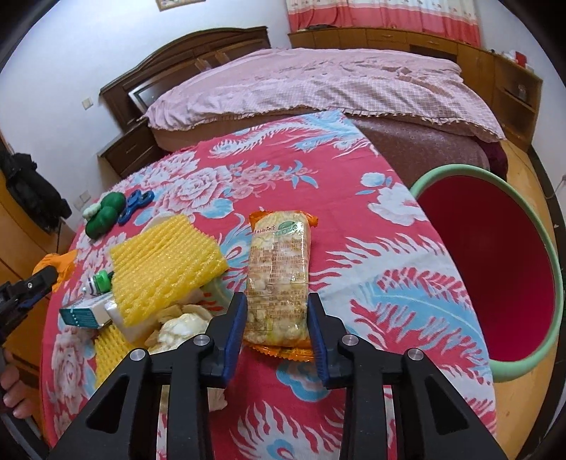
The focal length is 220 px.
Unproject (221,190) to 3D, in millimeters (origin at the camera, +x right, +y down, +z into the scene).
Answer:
(-64, -58, 237)

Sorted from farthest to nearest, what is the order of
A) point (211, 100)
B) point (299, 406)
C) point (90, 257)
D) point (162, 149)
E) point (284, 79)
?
point (162, 149), point (211, 100), point (284, 79), point (90, 257), point (299, 406)

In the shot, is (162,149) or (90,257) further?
(162,149)

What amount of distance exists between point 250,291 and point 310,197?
109mm

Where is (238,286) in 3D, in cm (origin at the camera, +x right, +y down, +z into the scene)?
(-2.9, 3.3, 15.7)

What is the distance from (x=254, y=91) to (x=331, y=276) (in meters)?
0.871

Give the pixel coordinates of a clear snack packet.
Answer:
(277, 272)

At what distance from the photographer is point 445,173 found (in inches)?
7.65

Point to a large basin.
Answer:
[495, 262]

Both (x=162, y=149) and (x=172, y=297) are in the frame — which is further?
(x=162, y=149)

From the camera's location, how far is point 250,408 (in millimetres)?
102

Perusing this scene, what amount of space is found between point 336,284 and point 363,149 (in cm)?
16.8

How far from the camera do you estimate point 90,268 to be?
228mm

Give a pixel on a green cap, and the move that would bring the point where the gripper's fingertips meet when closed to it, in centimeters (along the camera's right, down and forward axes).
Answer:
[100, 281], offset (-17.1, 0.1, 2.7)

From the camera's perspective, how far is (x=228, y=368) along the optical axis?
0.067m

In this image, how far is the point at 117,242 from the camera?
24.0 cm

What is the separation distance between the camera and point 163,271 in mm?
118

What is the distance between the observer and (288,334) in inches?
4.21

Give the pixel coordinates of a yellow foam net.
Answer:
[166, 268]

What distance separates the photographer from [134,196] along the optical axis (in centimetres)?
28.5

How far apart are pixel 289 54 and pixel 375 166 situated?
2.093m
